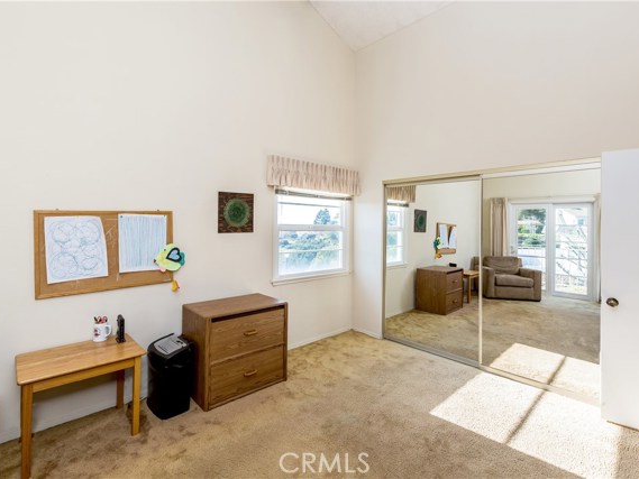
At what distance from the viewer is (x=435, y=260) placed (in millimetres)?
3703

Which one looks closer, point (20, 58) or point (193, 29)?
point (20, 58)

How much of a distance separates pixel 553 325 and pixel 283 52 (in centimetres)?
408

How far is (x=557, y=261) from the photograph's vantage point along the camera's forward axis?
324 centimetres

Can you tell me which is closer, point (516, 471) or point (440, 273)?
point (516, 471)

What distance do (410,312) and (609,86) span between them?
2.86 meters

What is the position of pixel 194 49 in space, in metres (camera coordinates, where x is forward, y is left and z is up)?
(2.77, 1.11, 1.69)

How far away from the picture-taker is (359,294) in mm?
4219

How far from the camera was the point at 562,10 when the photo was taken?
2.63 metres

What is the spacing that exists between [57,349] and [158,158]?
1.56 m

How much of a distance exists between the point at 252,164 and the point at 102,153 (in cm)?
128

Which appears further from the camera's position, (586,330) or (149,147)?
(586,330)

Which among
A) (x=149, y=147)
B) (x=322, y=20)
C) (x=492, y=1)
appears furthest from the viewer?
(x=322, y=20)

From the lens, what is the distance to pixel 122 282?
7.89 feet

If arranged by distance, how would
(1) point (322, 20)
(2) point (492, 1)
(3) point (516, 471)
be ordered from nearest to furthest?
(3) point (516, 471) → (2) point (492, 1) → (1) point (322, 20)

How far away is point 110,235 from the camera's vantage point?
2.33 m

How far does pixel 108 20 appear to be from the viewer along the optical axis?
7.57 feet

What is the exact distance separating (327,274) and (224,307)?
160cm

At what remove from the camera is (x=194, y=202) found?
278 cm

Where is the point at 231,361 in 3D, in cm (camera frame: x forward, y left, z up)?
(252, 71, -99)

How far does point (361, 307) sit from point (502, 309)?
1633 mm

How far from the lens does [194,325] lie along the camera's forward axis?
251cm

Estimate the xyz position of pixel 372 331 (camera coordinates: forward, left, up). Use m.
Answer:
(4.07, -0.68, -1.19)
